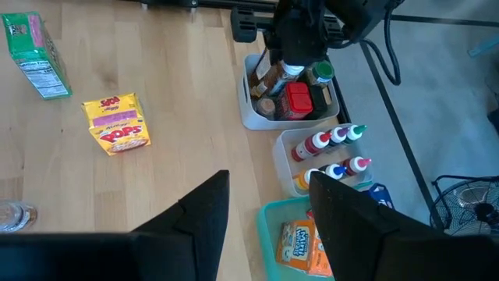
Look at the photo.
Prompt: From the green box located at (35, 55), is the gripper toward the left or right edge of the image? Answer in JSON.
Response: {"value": "right"}

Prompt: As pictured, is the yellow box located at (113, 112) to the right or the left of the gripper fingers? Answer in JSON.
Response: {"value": "left"}

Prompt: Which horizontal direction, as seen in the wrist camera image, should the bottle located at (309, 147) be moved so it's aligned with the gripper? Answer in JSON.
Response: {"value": "left"}

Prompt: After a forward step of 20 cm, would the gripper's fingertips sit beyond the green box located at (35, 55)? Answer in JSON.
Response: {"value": false}

